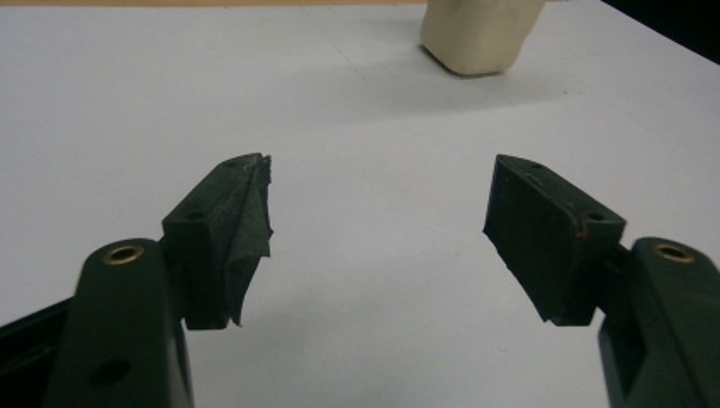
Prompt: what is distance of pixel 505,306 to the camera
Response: ~190 millimeters

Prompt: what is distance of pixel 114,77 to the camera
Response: ~260 millimeters

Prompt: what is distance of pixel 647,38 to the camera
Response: ~532 millimeters

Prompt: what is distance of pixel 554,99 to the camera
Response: ~355 millimeters

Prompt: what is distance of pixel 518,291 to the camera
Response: ~198 millimeters

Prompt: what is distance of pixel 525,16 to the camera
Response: ~318 millimeters

